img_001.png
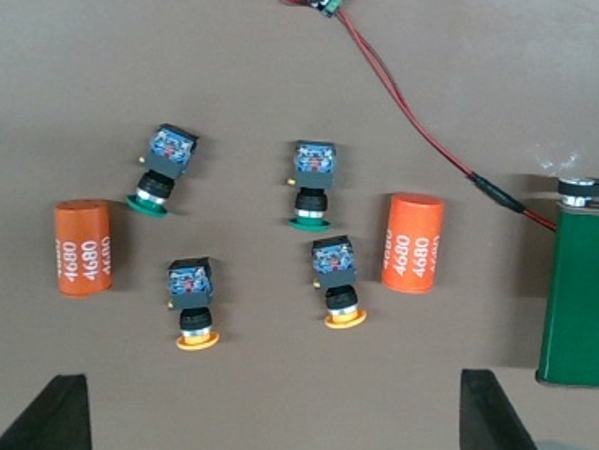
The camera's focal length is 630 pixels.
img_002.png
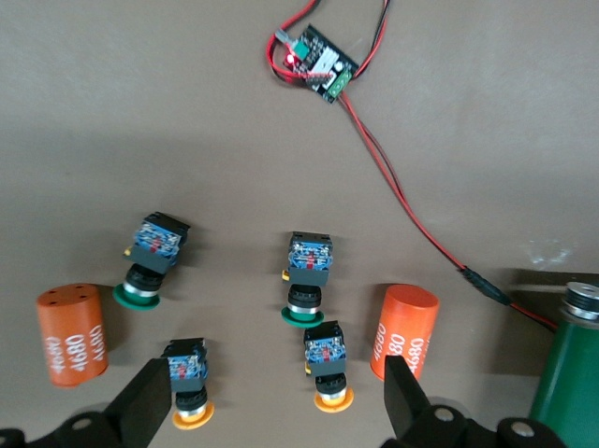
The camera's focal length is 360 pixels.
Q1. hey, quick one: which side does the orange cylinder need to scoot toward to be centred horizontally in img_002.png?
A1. Right

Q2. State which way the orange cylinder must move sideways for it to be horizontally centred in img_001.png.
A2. Left

